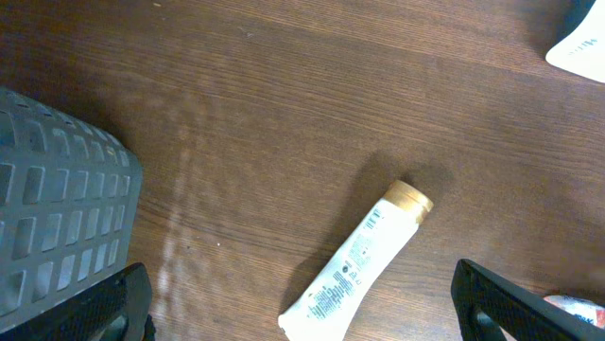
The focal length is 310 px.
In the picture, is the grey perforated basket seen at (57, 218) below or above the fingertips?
above
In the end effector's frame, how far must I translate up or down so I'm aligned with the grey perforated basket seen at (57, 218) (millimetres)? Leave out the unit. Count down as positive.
60
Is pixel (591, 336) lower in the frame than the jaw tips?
yes
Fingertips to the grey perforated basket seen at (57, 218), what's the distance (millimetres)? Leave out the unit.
227
